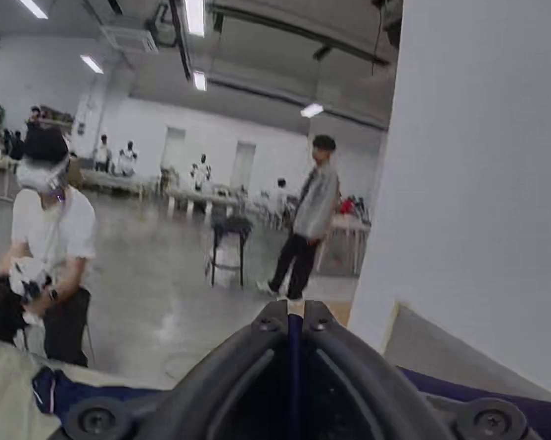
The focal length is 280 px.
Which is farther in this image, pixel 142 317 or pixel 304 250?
pixel 304 250

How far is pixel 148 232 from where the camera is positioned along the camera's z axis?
4.45 metres

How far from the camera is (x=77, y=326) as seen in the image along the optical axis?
946 millimetres

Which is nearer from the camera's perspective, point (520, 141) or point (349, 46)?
point (520, 141)

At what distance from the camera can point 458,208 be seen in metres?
0.90

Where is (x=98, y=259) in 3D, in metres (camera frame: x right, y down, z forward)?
(-2.050, 0.491, 2.858)

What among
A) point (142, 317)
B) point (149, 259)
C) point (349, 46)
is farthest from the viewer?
point (349, 46)

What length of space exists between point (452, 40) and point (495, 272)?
101.7cm

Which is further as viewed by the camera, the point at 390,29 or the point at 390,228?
the point at 390,29

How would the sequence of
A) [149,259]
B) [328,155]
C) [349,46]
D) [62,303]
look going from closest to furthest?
[62,303], [328,155], [149,259], [349,46]

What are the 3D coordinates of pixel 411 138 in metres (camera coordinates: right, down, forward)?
(0.652, -0.387, 1.203)

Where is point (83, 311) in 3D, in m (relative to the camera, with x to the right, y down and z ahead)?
(-0.843, 0.417, 1.024)

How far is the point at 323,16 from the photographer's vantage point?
5.34 m

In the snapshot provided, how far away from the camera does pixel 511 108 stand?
26.35 inches

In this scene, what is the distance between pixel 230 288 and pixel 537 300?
2.87m

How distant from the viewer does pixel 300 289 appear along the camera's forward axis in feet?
9.08

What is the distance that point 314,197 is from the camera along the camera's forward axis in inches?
99.88

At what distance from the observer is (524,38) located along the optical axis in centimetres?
56.6

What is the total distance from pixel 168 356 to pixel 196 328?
43.3 centimetres

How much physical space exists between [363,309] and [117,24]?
5.69 m

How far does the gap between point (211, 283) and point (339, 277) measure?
1.97 metres

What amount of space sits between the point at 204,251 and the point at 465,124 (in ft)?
12.83

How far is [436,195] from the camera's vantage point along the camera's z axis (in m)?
1.02
